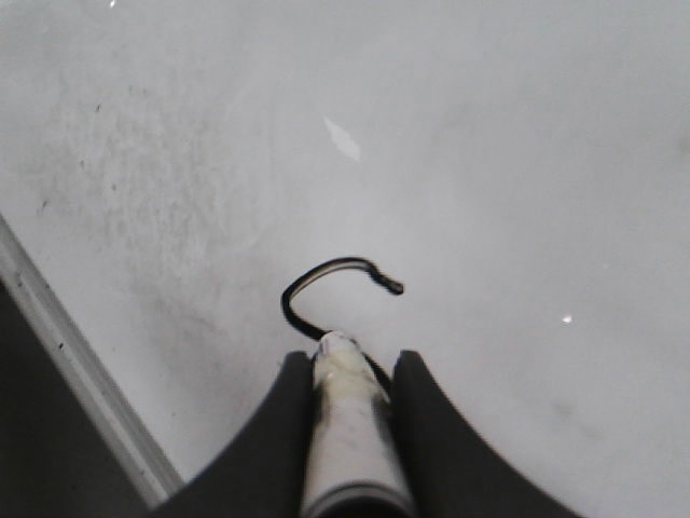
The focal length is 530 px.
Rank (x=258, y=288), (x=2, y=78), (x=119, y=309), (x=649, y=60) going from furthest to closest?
(x=2, y=78) → (x=119, y=309) → (x=258, y=288) → (x=649, y=60)

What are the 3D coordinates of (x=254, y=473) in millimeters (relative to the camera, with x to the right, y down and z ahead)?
(-12, 30, 70)

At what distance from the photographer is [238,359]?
0.698ft

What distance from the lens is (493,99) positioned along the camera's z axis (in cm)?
17.0

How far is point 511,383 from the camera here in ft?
0.544

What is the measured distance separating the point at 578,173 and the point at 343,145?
0.081 meters

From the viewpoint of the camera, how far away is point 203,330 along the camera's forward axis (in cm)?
22.1

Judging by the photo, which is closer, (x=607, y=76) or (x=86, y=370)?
(x=607, y=76)

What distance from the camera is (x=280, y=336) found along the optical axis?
204mm

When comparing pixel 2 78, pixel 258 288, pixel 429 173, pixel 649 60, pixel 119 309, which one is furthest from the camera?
pixel 2 78

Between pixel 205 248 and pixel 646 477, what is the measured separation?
174 mm

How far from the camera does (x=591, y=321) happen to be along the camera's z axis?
0.512 feet

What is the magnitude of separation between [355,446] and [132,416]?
190 millimetres

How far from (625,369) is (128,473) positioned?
0.199 metres

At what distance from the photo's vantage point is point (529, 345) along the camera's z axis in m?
0.164

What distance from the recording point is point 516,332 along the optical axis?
16.5 cm

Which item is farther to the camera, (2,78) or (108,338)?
(2,78)

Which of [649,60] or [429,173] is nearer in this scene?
[649,60]

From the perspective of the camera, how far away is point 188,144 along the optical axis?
0.228 metres

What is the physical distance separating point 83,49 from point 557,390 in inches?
10.16

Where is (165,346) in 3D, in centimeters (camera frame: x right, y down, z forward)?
(-8.0, 4.3, 23.0)

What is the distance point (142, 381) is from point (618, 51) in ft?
0.722

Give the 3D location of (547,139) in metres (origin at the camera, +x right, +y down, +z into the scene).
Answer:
(0.061, -0.033, 0.163)
